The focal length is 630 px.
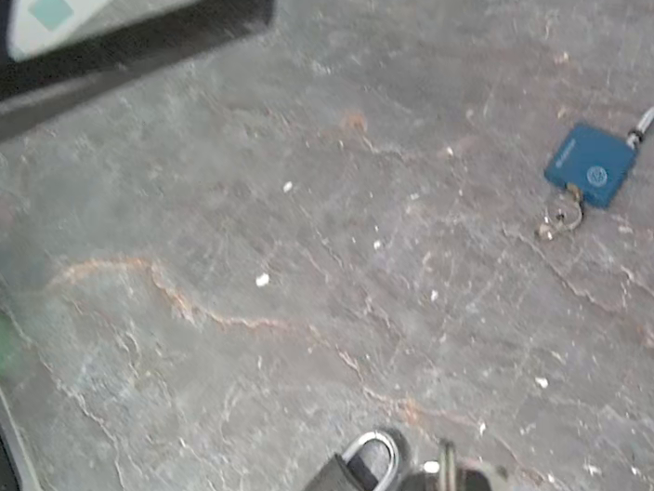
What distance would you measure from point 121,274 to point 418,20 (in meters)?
0.253

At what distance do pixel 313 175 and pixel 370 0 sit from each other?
145 mm

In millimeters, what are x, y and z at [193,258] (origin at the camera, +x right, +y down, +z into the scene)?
(-78, 5, 418)

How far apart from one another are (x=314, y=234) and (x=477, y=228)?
101mm

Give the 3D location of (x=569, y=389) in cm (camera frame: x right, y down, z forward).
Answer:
(11.5, 6.3, 28.6)

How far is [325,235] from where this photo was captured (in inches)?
15.06

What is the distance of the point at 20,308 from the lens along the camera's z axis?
1.509 ft

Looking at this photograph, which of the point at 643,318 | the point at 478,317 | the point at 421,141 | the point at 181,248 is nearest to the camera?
the point at 643,318

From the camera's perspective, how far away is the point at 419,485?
0.094m

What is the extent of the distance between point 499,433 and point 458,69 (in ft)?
0.705

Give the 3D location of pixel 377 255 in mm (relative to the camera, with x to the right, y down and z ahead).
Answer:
(31, 4, 361)

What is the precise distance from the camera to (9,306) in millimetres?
466

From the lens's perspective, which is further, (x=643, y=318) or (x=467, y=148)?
(x=467, y=148)

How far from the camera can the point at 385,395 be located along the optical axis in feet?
1.065

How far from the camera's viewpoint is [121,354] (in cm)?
40.9

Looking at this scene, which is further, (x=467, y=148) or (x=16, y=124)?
(x=467, y=148)

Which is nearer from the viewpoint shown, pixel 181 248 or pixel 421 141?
pixel 421 141

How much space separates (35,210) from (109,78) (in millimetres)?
392

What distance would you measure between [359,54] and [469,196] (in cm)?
14.5

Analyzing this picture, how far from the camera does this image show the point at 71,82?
139 mm

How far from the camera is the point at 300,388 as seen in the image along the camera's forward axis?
34.7cm

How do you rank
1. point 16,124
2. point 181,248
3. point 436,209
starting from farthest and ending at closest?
point 181,248 → point 436,209 → point 16,124

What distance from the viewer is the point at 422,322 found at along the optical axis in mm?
332
